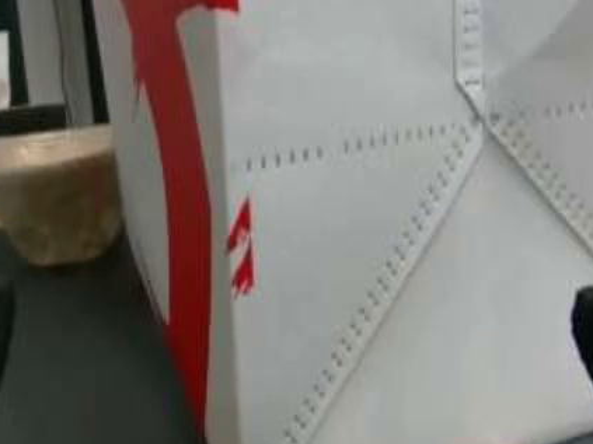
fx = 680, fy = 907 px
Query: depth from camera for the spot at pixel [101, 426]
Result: 28.1 centimetres.
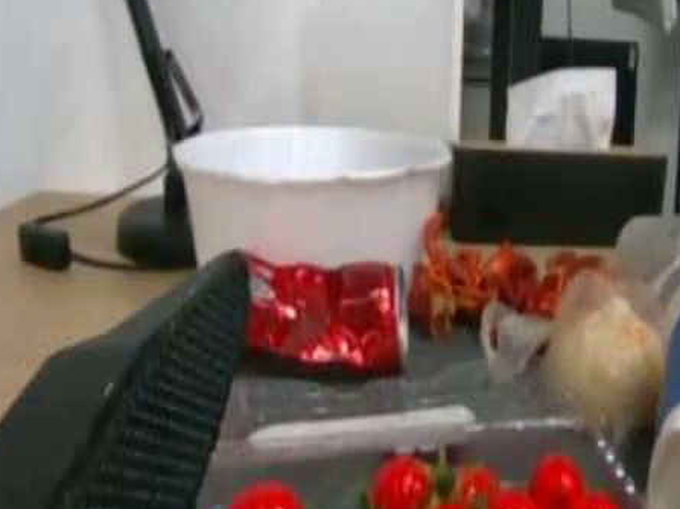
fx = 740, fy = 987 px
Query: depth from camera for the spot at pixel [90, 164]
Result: 93.8 centimetres.
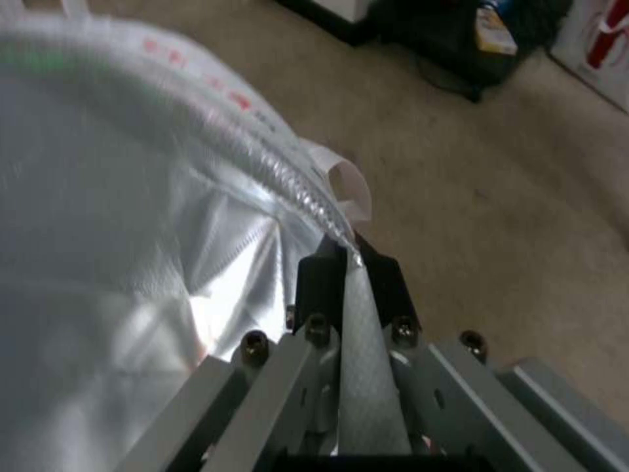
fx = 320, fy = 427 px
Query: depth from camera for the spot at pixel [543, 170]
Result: 72.0 centimetres.
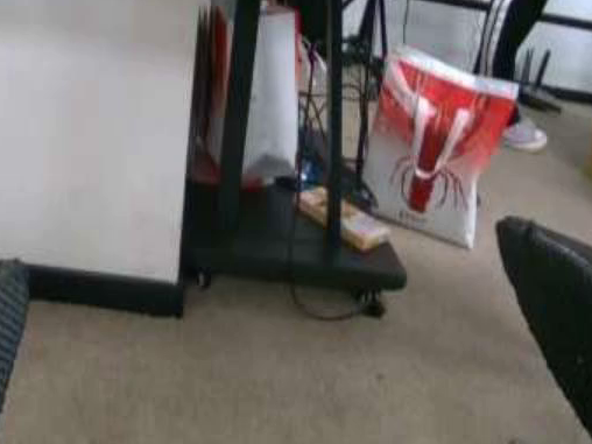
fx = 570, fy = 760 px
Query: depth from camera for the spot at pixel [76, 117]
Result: 82.3 centimetres.
